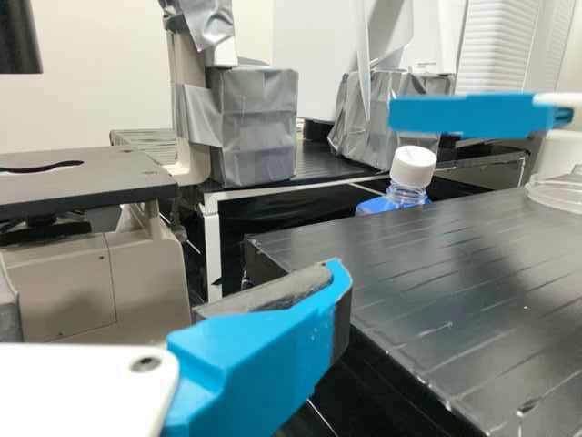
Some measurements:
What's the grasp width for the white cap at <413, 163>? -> 1.5 inches
